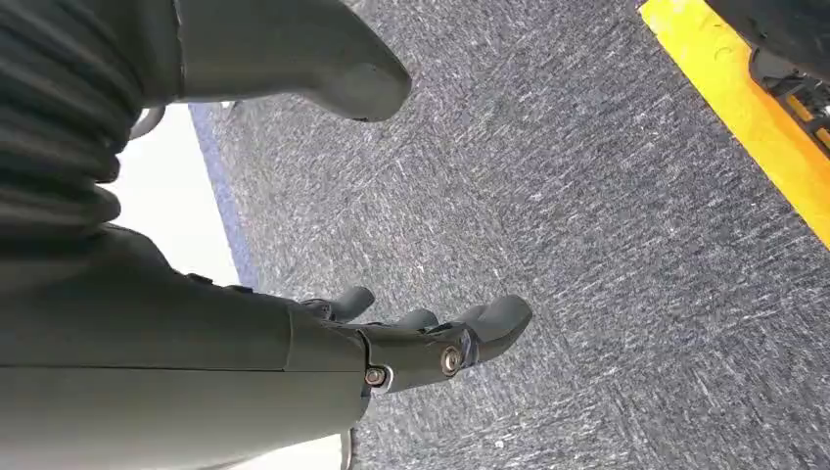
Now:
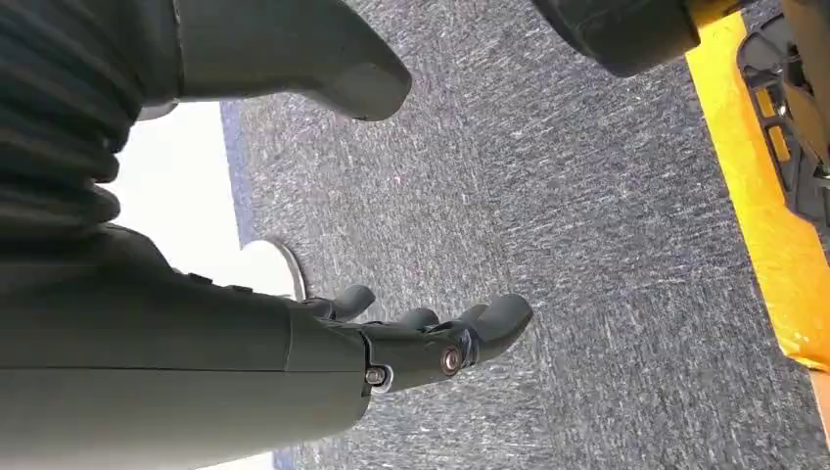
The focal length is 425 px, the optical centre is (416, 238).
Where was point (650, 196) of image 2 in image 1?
[702, 228]
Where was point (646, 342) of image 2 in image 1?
[755, 391]
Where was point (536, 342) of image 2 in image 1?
[621, 416]
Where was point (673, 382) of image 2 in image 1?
[808, 435]
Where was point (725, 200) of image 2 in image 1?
[791, 214]
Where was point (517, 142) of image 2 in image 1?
[538, 204]
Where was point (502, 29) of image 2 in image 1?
[494, 101]
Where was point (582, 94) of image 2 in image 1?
[595, 142]
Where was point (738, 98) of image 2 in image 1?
[765, 110]
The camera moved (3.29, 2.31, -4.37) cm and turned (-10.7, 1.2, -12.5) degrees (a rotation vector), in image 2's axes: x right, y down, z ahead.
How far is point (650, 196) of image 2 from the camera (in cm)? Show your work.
In image 1: (702, 228)
Lens distortion: small
With the camera's turn undone = (702, 228) rotated by (10.7, -1.2, 12.5) degrees = (696, 210)
Disparity in x = 696 − 650 = 46 px
Pixels from centre = 696 − 416 = 280 px
Depth = (focal length × move right − pixels from centre × move ahead) ÷ disparity = (425 × 3.29 − 280 × (-4.37)) ÷ 46 = (1398.25 − (-1223.6)) ÷ 46 = 2621.85 ÷ 46 = 57.0 cm
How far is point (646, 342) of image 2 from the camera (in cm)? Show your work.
In image 1: (755, 391)
Lens distortion: small
With the camera's turn undone = (755, 391) rotated by (10.7, -1.2, 12.5) degrees = (691, 367)
Disparity in x = 691 − 646 = 45 px
Pixels from centre = 691 − 416 = 275 px
Depth = (focal length × move right − pixels from centre × move ahead) ÷ disparity = (425 × 3.29 − 275 × (-4.37)) ÷ 45 = (1398.25 − (-1201.75)) ÷ 45 = 2600 ÷ 45 = 57.8 cm
